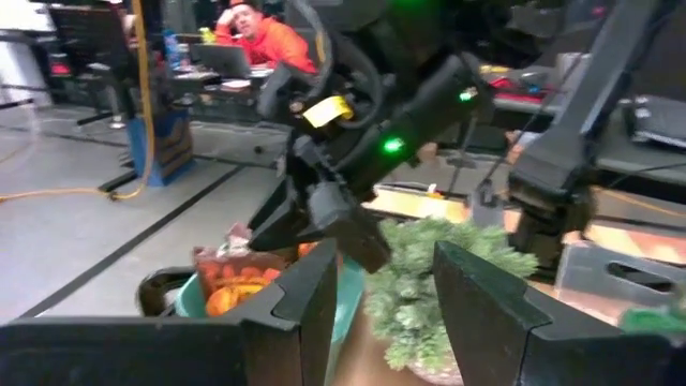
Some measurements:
1. What left/right and up/down correction puts the teal bin at column 188, row 295 dead ahead of the jaws in m?
0.144 m left and 0.122 m down, then it's aligned.
2. Tool tip moves 0.29 m along its heading. Still short of the teal bin at column 188, row 295 afterwards? True or false?
false
